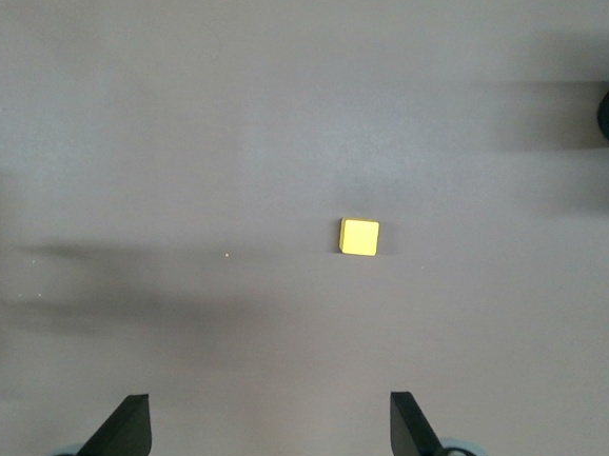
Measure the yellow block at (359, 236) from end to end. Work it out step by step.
Real size: about 5.6 cm
Endpoints: (339, 234), (377, 238)
Apparent size = sqrt((377 - 339)^2 + (238 - 234)^2) = 38 px
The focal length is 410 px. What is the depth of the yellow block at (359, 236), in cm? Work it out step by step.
Distance = focal length * real size / apparent size = 410 * 5.6 / 38 = 60.4 cm
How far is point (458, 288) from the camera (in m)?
0.65
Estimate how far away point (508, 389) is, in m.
0.68
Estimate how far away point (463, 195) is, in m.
0.63
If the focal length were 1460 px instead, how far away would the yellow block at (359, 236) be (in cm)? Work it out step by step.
Distance = focal length * real size / apparent size = 1460 * 5.6 / 38 = 215.2 cm
